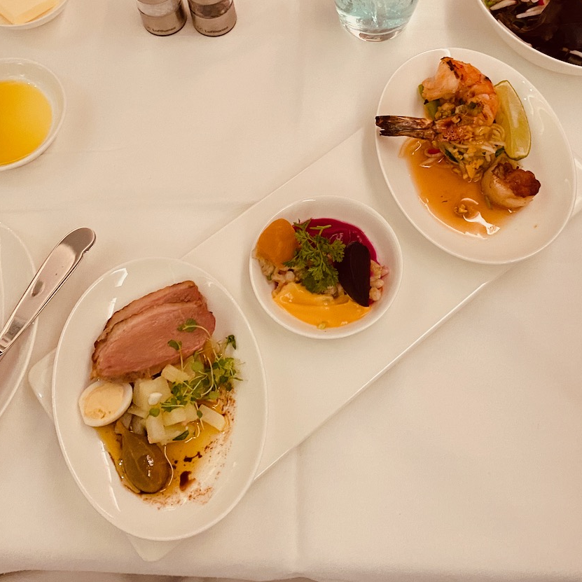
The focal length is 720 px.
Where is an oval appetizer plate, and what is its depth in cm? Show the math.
Pixel: (218, 457)
Edge pixels: (127, 262), (184, 537)
Size in pixels = sqrt((184 - 127)**2 + (537 - 262)**2) = 281 px
Real size ~ 16.1 cm
Depth = focal length * real size / size in pixels = 720 * 16.1 / 281 = 41.3 cm
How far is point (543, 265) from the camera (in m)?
0.478
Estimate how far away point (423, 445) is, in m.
0.434
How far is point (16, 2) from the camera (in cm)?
54.5
